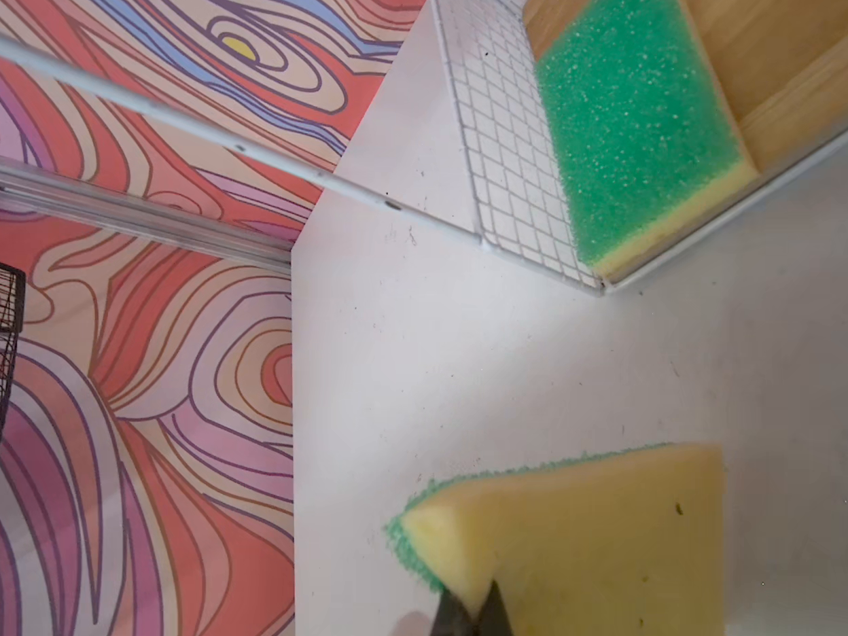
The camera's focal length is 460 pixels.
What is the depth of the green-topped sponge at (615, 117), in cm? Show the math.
Real span ~ 6.8 cm
Opposite edges: (553, 144), (714, 75)
Span in the image = sqrt((714 - 553)**2 + (144 - 75)**2) = 175 px
Distance = focal length * real span / span in the image = 460 * 6.8 / 175 = 17.9 cm
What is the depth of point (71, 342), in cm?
51.9
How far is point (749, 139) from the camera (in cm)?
16.5
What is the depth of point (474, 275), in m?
0.308
